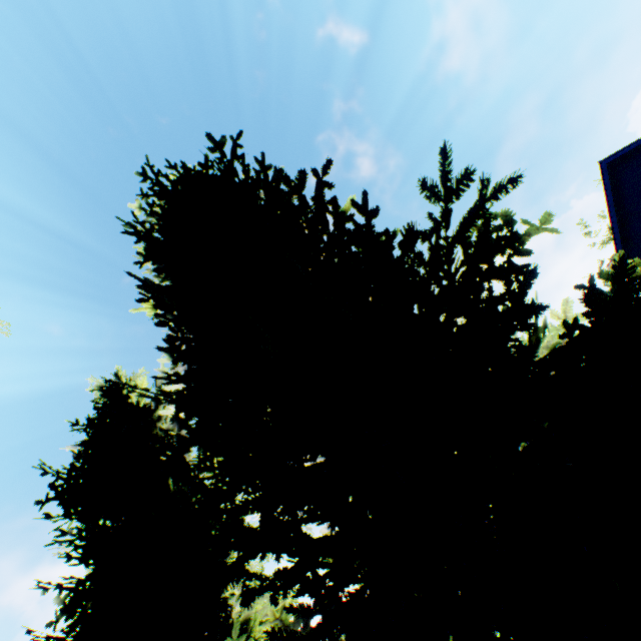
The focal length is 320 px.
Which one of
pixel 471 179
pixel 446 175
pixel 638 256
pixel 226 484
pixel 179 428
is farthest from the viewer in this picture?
pixel 638 256

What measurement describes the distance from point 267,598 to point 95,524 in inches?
162

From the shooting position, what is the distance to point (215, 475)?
60.1 inches

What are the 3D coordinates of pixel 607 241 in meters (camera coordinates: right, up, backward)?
(34.41, 9.43, -38.44)

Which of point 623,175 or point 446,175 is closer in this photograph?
point 446,175

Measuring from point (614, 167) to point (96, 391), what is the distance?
28.6 meters

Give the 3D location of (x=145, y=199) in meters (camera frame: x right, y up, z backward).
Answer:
(-3.84, 2.66, -7.05)

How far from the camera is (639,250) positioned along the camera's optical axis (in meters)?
18.2

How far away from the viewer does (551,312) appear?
3.81 m

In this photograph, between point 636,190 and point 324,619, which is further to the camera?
point 636,190

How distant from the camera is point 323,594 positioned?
65.6 inches

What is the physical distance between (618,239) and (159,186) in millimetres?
23803

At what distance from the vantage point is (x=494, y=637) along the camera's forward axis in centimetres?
231

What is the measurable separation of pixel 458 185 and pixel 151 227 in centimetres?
453

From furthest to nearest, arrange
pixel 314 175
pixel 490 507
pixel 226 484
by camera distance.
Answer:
pixel 314 175 → pixel 490 507 → pixel 226 484

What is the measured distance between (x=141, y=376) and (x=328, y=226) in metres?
9.62

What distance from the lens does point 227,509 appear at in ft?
4.78

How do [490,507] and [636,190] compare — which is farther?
[636,190]

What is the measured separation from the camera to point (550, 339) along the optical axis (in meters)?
3.56

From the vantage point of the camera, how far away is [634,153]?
1827 cm

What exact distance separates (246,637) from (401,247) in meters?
6.51

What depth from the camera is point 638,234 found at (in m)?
18.2

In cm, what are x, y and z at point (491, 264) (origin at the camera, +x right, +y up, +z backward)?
(150, 49, -281)
